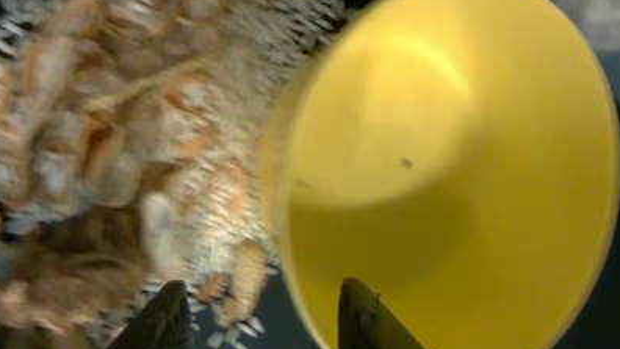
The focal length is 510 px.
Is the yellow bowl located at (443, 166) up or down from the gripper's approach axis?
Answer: Down.
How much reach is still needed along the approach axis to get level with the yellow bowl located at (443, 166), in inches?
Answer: 3.5 inches.
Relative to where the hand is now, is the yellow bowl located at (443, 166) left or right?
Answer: Right.
